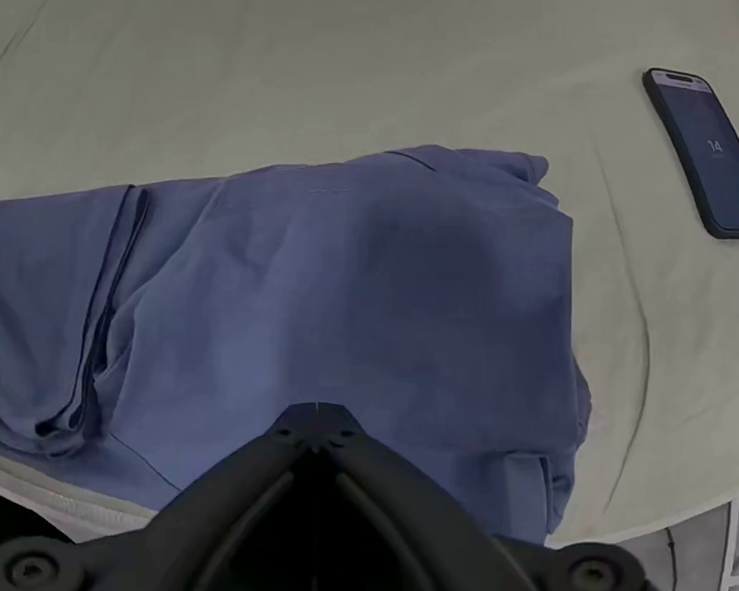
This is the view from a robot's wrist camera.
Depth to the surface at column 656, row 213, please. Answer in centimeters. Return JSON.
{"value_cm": 21}

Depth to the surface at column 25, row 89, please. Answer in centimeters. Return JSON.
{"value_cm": 28}

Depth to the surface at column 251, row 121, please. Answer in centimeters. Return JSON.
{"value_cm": 25}

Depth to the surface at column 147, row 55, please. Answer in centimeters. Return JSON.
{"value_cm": 28}

